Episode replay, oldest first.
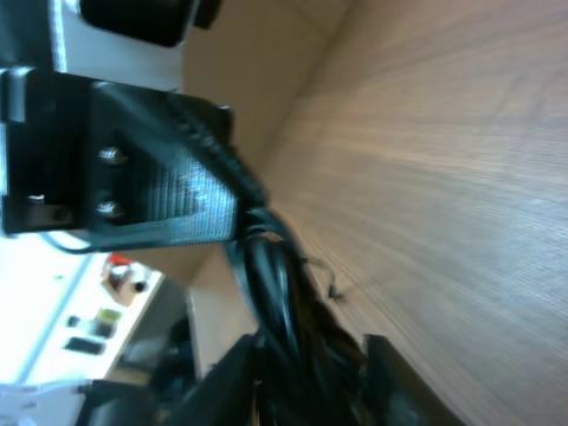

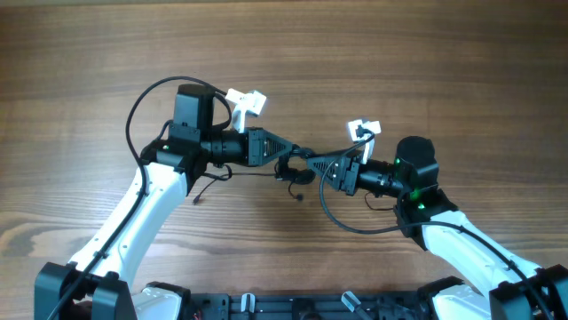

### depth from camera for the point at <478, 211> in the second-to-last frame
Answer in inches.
Approximately 11.0 inches

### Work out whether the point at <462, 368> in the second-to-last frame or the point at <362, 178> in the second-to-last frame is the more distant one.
The point at <362, 178> in the second-to-last frame

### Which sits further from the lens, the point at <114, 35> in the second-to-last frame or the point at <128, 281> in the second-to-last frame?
The point at <128, 281> in the second-to-last frame

